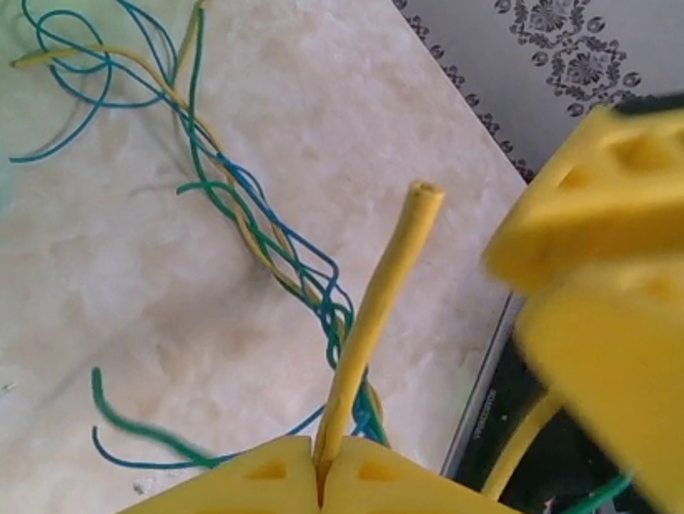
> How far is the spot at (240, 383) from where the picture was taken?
12.7 inches.
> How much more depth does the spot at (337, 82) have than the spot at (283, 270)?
3.5 inches.
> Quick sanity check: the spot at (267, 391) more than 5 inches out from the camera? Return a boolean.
True
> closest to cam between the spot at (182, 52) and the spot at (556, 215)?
The spot at (556, 215).
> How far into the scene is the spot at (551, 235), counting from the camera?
4.2 inches.
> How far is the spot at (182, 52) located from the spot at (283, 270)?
5.4 inches.
